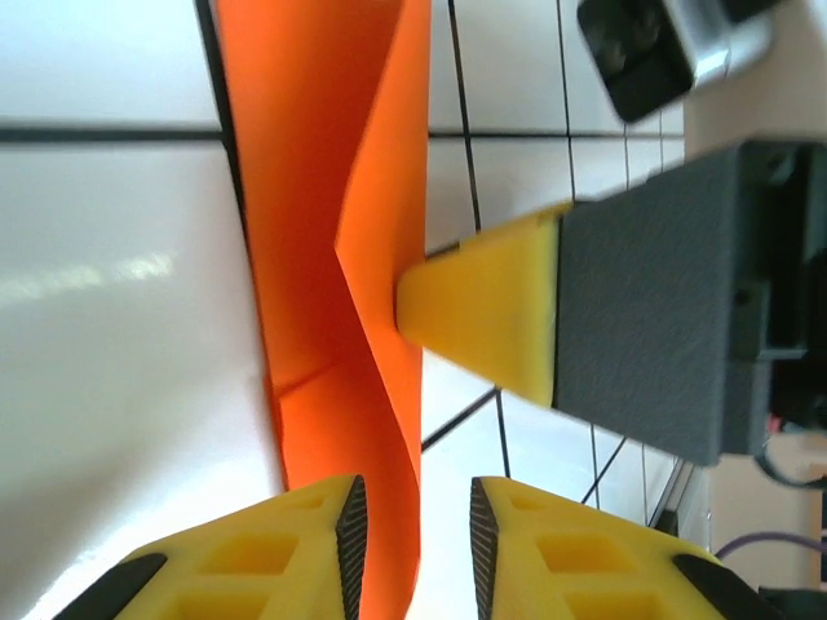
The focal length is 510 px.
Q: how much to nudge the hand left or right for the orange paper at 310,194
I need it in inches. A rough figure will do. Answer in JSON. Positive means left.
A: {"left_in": 1}
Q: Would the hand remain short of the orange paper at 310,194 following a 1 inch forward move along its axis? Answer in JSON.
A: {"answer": true}
